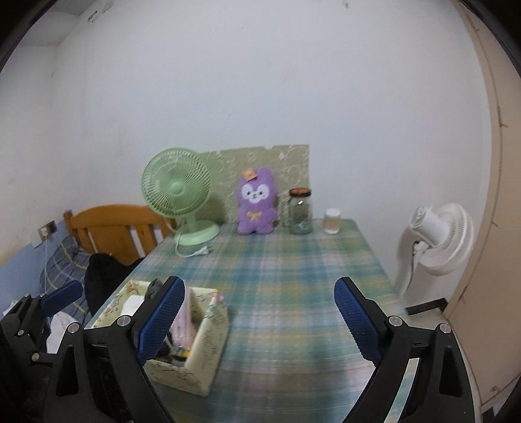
Question: Camera-wise, the box or the purple plush toy, which is closer?
(A) the box
(B) the purple plush toy
Answer: A

Question: For my lab report, what is the width of the purple plush toy?
(A) 12.4 centimeters
(B) 5.7 centimeters
Answer: A

Question: Determine the length of the purple plush toy.
(A) 33.0 centimeters
(B) 49.3 centimeters
(C) 22.1 centimeters
Answer: C

